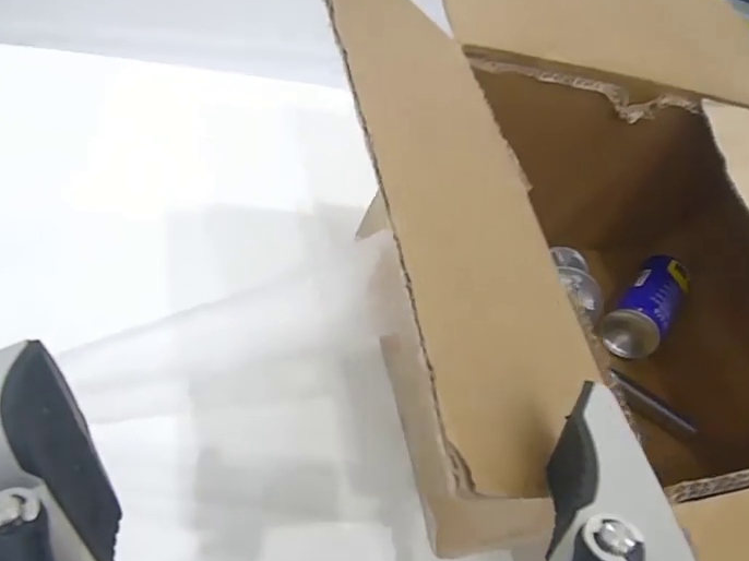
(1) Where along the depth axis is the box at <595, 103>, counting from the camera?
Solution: It's about 0.308 meters away.
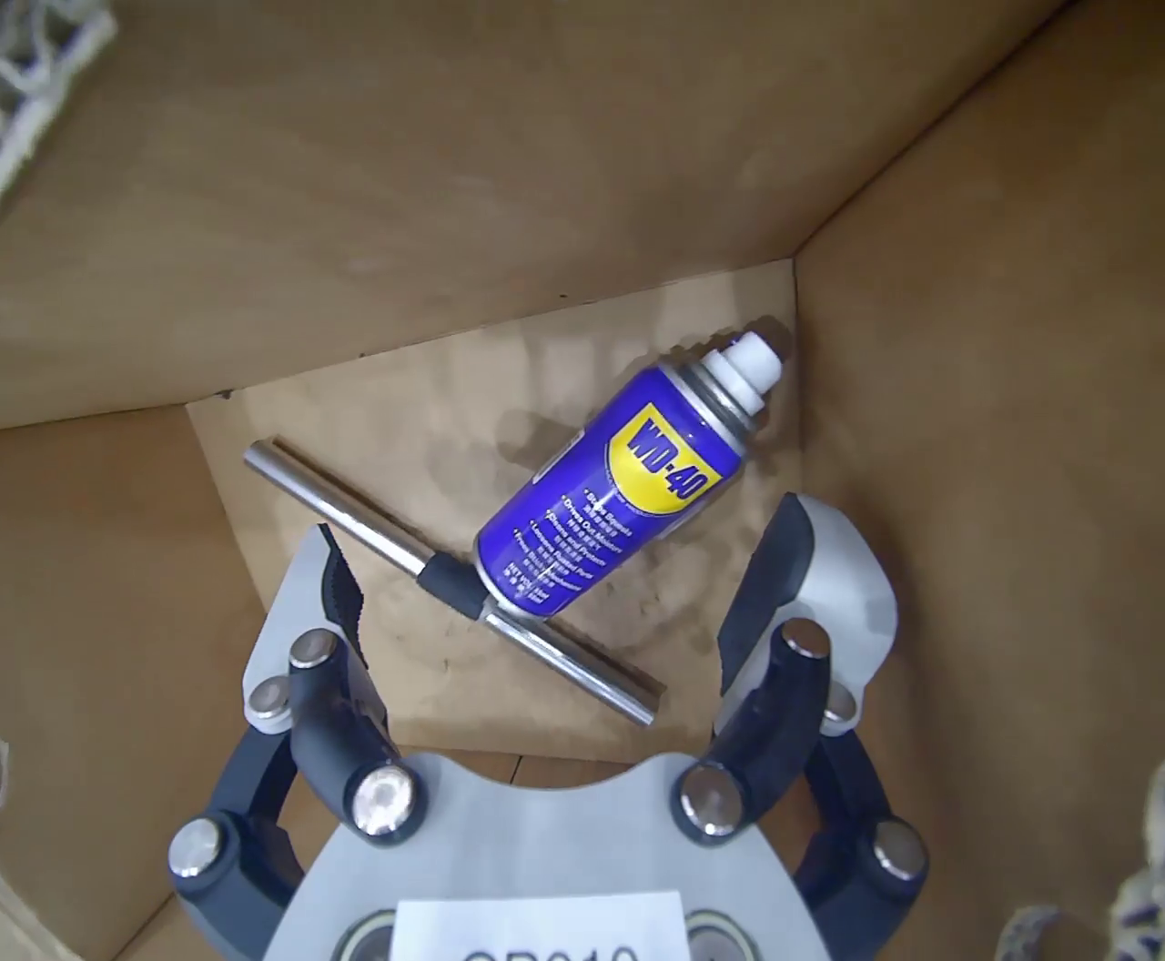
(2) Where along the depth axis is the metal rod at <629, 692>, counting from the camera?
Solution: It's about 0.195 meters away.
